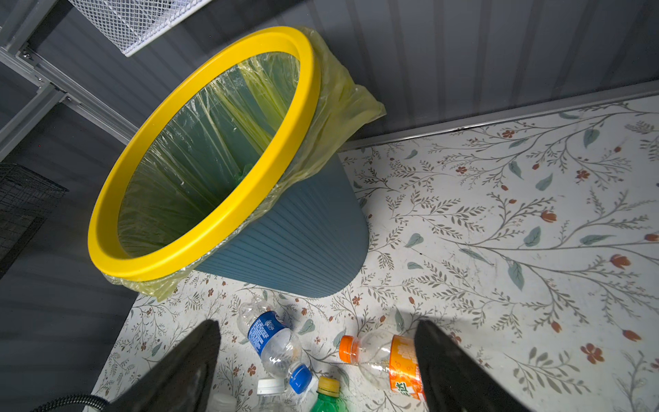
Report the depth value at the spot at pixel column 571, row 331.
25.7 centimetres.
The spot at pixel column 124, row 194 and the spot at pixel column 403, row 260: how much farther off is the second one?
10.0 centimetres.
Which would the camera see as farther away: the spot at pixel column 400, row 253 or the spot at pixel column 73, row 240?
The spot at pixel column 73, row 240.
